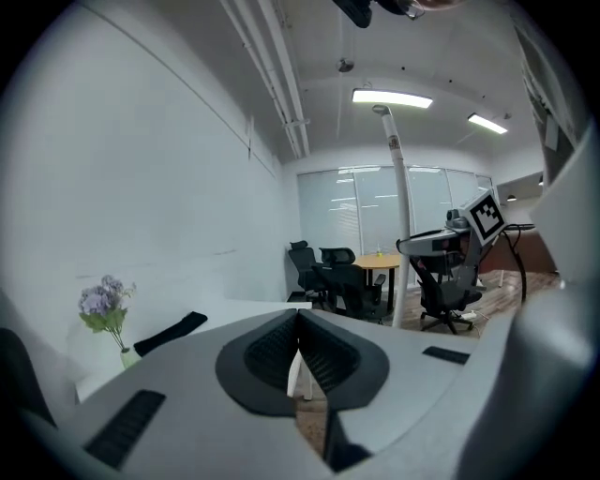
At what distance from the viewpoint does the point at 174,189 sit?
1.683 feet

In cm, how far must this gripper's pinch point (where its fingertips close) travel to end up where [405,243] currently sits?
20.6

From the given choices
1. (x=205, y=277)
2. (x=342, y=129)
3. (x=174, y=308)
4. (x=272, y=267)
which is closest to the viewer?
(x=174, y=308)

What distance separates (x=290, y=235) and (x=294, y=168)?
1.222 metres

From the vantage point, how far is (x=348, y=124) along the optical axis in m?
2.143

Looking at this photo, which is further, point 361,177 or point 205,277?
point 361,177

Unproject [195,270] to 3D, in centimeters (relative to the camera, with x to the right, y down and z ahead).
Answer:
(-51.9, 14.7, 62.2)

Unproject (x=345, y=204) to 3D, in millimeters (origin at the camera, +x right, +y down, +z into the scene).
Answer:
(802, -620, 2286)

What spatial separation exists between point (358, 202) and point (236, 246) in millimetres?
2043

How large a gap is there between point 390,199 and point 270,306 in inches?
98.31

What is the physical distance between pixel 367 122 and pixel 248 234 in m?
2.958

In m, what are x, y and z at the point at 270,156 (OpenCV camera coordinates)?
(-0.401, -1.252, 1.873)

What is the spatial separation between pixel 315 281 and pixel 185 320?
1.598 metres

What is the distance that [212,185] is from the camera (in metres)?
0.772

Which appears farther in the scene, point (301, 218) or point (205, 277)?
point (301, 218)

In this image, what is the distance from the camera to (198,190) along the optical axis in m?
0.661

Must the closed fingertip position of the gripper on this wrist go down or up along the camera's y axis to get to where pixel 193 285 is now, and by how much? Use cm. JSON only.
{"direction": "down", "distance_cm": 16.5}

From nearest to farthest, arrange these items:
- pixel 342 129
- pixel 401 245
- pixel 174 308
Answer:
pixel 401 245
pixel 174 308
pixel 342 129

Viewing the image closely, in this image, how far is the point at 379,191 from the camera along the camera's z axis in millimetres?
2169

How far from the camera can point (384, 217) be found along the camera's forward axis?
7.123ft

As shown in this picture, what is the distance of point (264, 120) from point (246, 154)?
103.9 centimetres

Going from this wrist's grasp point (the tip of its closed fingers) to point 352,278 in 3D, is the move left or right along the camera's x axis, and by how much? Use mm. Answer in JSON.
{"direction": "right", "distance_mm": 411}

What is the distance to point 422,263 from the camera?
0.712ft

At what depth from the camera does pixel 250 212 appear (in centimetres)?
125.9

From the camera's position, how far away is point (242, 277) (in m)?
1.043

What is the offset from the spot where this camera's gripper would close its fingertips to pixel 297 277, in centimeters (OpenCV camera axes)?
(-1.3, 56.5, 230.3)

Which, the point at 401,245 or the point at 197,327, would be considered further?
the point at 197,327
